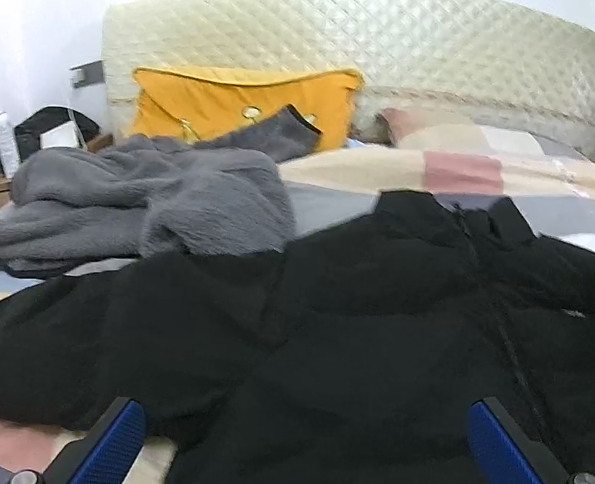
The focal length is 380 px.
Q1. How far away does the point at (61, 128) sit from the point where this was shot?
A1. 108.8 cm

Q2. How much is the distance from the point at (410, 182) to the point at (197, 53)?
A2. 75.4 cm

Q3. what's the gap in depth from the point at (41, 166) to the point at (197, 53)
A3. 40.2 cm

